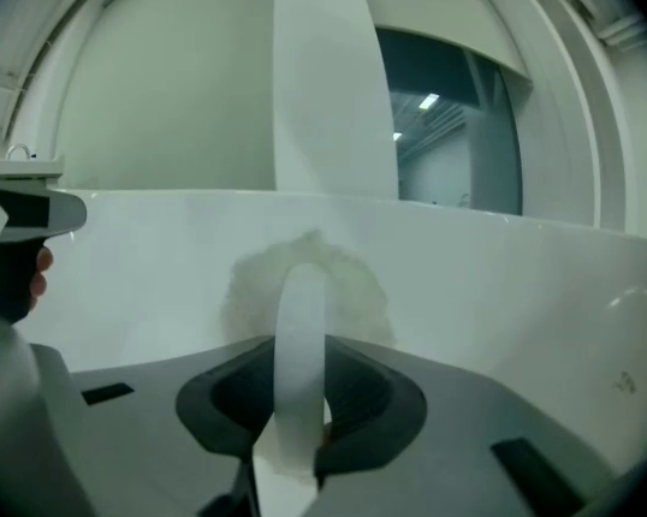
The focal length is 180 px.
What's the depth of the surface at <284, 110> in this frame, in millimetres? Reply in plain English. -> Measured from the camera, the surface at <284, 110> is 253mm away.
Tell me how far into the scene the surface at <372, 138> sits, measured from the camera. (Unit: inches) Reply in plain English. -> The z-distance from the camera to the surface at <372, 138> is 10.5in.
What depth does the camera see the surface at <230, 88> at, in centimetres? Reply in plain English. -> The surface at <230, 88> lies at roughly 36.9cm from the camera.
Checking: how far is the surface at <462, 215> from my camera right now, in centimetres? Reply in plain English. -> The surface at <462, 215> lies at roughly 27.4cm from the camera.
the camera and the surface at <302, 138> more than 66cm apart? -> No
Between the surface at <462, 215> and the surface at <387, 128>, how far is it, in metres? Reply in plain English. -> The vector from the surface at <387, 128> to the surface at <462, 215> has a length of 0.201m.
